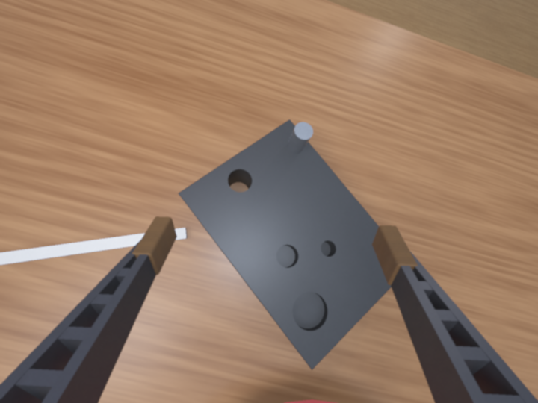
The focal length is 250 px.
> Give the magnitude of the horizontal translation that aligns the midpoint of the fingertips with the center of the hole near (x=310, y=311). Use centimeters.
~5.8 cm
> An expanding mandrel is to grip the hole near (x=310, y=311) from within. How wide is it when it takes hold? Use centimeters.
~2.4 cm
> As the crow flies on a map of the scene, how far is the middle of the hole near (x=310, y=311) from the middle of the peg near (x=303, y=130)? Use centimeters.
~11.9 cm
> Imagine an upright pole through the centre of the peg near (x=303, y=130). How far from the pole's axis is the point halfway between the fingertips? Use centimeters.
~7.9 cm
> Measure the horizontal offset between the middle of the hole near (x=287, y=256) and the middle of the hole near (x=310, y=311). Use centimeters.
~3.9 cm
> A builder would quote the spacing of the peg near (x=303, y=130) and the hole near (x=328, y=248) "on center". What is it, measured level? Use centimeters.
~8.1 cm
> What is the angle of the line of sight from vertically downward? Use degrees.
~16 deg
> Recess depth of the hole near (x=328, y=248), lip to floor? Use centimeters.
~1.1 cm
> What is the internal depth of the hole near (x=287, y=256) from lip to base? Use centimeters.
~1.0 cm
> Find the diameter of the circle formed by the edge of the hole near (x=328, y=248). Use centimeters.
~1.2 cm
